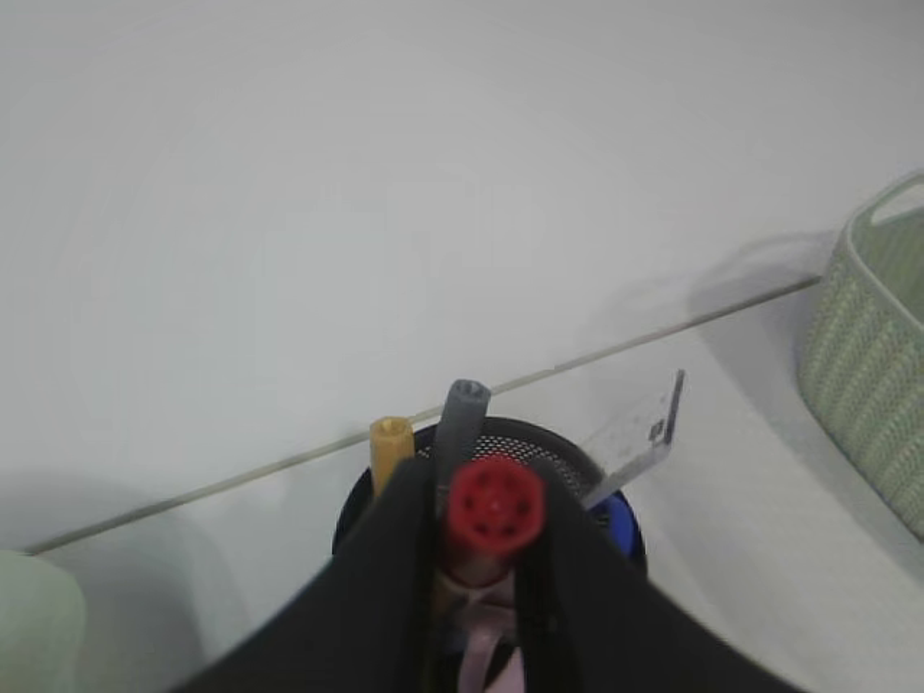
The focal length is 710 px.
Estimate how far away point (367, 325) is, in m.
0.375
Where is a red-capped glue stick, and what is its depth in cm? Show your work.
Position in the image: (493, 504)
Edge pixels: (446, 517), (542, 527)
Size in pixels = √((542 − 446)² + (527 − 517)²) = 97 px
Real size ≈ 1.3 cm
Depth = focal length × real size / size in pixels = 710 × 1.3 / 97 = 9.5 cm
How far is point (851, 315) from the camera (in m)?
0.296
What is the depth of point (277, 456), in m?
0.321
